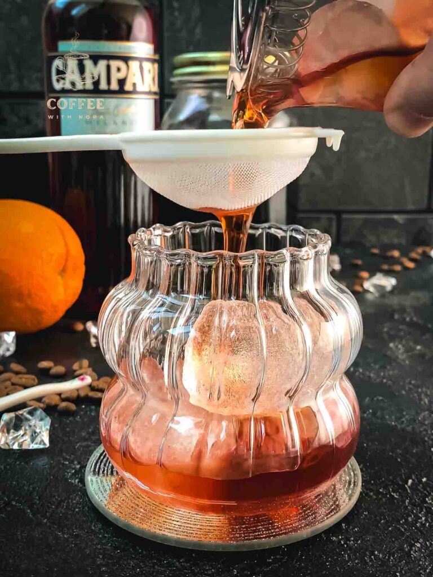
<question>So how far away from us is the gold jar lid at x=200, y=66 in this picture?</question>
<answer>approx. 0.606 m</answer>
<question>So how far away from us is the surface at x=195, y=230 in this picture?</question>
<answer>approx. 0.466 m</answer>
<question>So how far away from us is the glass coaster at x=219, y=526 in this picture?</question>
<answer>approx. 0.379 m</answer>
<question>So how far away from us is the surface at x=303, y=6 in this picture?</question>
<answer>approx. 0.444 m</answer>
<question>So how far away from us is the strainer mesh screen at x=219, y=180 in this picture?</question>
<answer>approx. 0.405 m</answer>
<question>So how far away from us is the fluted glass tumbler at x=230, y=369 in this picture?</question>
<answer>approx. 0.387 m</answer>
